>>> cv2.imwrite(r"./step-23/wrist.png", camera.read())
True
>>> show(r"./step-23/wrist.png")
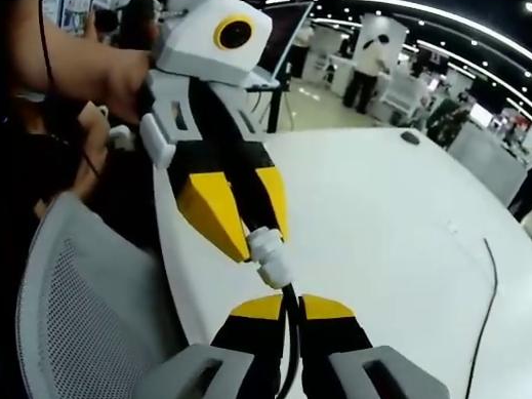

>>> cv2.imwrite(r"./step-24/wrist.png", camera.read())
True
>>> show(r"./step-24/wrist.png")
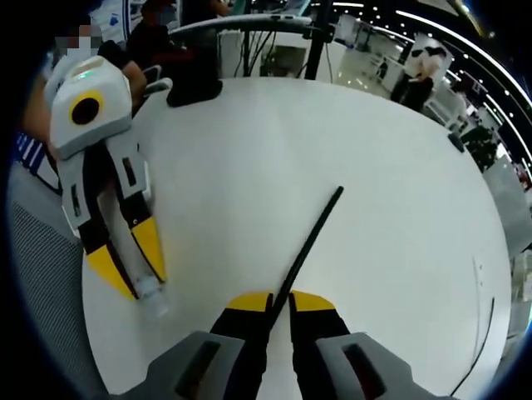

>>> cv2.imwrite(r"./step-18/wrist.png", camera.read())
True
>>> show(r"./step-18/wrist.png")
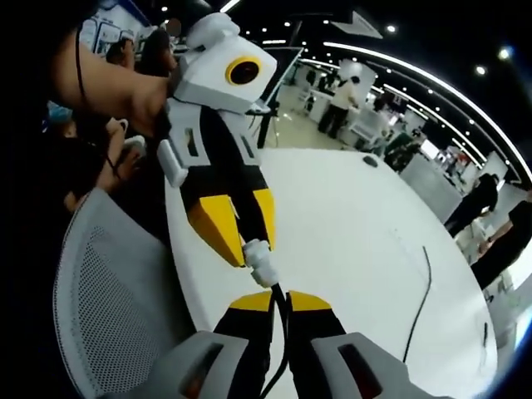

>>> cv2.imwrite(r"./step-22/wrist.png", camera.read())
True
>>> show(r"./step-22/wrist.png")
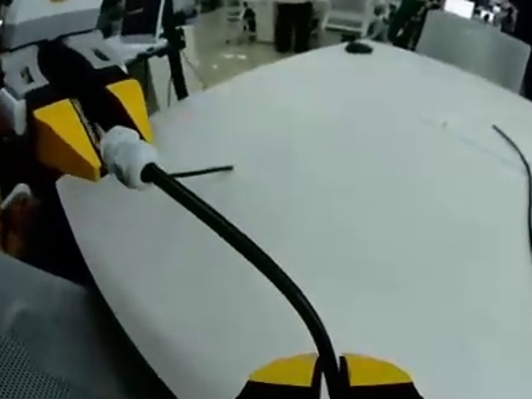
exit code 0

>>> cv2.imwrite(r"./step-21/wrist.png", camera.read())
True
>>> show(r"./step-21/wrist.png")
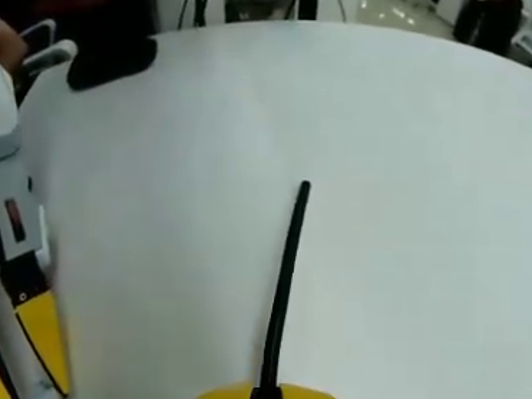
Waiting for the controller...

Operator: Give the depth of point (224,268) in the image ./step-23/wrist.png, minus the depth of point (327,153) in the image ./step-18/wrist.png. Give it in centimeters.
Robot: -44.5cm
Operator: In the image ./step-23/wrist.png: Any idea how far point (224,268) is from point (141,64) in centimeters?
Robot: 26.6cm
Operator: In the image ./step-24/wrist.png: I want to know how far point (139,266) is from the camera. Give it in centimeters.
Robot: 11.5cm
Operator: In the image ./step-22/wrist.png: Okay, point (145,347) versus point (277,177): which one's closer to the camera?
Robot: Point (145,347)
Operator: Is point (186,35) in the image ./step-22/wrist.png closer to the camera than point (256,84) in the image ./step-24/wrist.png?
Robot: No
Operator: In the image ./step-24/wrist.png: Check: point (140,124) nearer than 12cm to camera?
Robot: No
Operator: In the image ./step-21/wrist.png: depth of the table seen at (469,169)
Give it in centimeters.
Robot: 20.5cm
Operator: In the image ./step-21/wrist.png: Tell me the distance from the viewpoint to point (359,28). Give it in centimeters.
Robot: 35.5cm
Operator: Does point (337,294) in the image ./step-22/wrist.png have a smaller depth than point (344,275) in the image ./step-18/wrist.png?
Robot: Yes
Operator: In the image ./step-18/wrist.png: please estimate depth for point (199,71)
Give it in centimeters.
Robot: 8.1cm
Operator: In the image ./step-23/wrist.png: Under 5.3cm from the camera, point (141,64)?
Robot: No
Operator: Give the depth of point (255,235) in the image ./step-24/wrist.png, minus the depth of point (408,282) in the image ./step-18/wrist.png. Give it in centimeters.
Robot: -20.6cm
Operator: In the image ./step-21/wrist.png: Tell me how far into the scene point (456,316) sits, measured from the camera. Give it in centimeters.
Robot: 13.7cm
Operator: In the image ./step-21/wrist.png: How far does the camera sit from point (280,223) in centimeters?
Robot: 16.8cm
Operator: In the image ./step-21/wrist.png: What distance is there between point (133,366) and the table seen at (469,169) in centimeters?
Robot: 26.6cm
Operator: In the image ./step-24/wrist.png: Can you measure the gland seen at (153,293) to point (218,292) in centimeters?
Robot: 5.8cm
